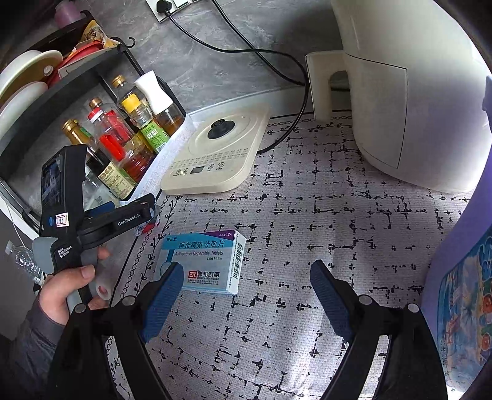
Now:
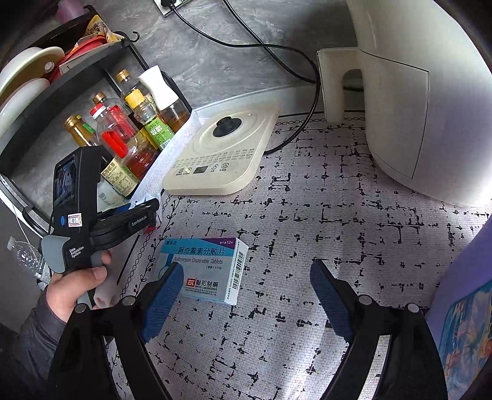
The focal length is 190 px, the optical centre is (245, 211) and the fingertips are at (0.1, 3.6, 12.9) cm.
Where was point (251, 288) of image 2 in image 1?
[251, 277]
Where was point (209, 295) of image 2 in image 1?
[211, 285]
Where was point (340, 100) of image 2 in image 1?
[328, 101]
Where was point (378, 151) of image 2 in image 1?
[365, 146]
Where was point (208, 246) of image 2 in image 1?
[208, 239]
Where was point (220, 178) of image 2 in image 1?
[216, 177]
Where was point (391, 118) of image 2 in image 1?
[374, 113]
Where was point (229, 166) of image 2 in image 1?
[224, 165]
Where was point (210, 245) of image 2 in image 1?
[210, 238]
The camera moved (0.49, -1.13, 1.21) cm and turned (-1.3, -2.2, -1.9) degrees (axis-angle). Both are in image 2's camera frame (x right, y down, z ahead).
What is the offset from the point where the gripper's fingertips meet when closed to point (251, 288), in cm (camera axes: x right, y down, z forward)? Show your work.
Same point in image 1: (251, 277)
Lens distortion: too large to triangulate
Estimated depth ≈ 16.9 cm
Right of the camera ≈ 0.6 cm
Down from the camera ≈ 7.3 cm
Offset = (right, down, depth) − fingertips = (0.6, 7.3, 16.9) − (0.1, 3.6, 12.9) = (0.5, 3.7, 4.0) cm
Between the fingers? no
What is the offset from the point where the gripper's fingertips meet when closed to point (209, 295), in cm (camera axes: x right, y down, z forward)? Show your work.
Same point in image 1: (211, 285)
Lens distortion: too large to triangulate
Estimated depth ≈ 15.7 cm
Right of the camera ≈ -3.3 cm
Down from the camera ≈ 7.6 cm
Offset = (right, down, depth) − fingertips = (-3.3, 7.6, 15.7) − (0.1, 3.6, 12.9) = (-3.4, 4.0, 2.8) cm
Between the fingers? no
